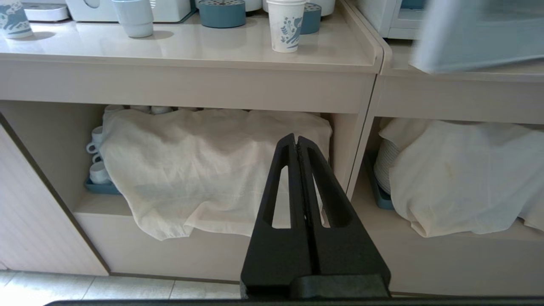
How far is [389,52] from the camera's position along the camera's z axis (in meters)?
0.49

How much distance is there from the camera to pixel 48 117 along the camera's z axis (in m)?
0.74

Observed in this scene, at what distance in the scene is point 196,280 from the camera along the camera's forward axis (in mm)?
1067

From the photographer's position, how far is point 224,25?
0.69 meters

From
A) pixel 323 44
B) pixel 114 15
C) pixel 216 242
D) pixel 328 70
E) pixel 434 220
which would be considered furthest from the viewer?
pixel 216 242

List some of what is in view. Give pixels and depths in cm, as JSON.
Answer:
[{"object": "white cloth", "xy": [204, 170], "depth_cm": 81.1}]

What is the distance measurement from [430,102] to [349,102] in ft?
0.51

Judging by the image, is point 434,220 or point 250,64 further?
point 434,220

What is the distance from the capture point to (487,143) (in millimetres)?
714

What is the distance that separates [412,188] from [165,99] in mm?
690

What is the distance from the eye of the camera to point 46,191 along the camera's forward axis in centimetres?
76.1

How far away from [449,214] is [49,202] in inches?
45.67

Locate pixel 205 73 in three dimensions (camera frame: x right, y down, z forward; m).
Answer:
(-0.131, -0.156, 0.533)

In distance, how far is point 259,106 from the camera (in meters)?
0.57

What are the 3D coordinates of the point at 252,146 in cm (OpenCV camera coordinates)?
(-5.8, -2.4, 77.7)

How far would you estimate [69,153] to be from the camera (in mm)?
822

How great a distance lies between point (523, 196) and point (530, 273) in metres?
0.33

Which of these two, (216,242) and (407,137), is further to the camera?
(216,242)
